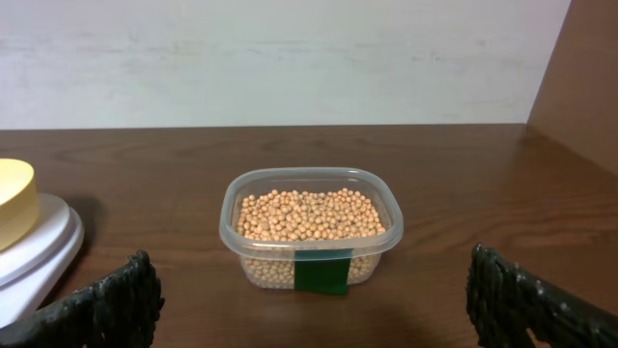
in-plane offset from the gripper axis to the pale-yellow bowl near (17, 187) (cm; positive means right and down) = -25.8, 5.6
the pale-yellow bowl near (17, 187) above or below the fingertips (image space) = above
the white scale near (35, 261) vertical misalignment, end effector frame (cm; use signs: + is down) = 11.1
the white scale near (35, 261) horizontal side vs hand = left
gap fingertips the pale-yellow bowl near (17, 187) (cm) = 31.6
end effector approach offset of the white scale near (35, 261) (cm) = 14.0
